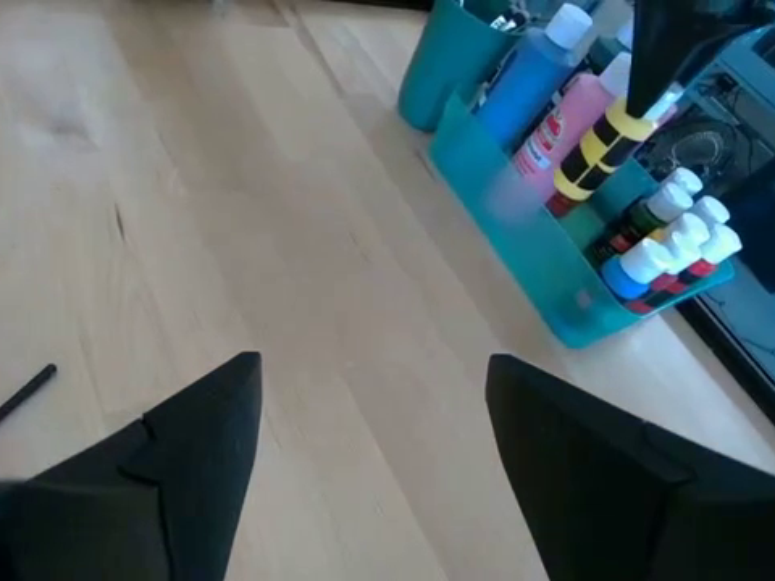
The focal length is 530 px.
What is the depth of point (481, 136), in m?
0.448
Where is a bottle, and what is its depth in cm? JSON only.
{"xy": [540, 63], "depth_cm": 40.9}
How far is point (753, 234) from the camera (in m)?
2.385
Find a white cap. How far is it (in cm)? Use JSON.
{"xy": [645, 260], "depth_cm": 36.7}
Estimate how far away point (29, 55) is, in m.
0.396
